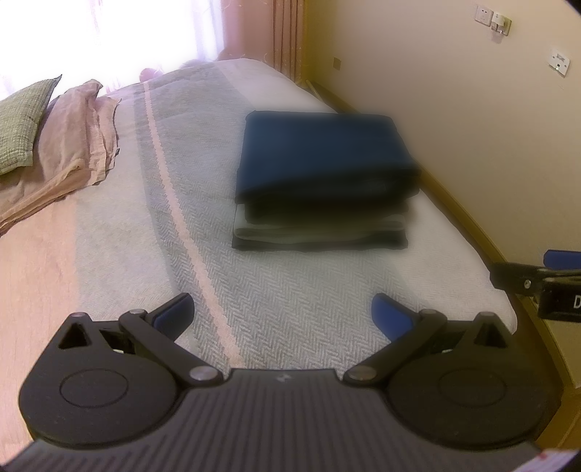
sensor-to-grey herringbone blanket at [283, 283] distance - 45.9 cm.
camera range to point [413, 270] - 47.3 cm.
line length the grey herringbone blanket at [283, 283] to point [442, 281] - 30.5 cm.
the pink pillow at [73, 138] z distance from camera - 55.4 cm.
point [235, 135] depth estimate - 71.3 cm.
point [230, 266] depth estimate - 48.3 cm.
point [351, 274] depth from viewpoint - 47.2 cm.
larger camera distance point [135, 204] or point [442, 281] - Point [135, 204].
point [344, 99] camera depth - 182.1 cm.
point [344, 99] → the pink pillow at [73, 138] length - 181.4 cm.
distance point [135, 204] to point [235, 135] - 33.3 cm.
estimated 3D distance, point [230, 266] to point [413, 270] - 34.3 cm.
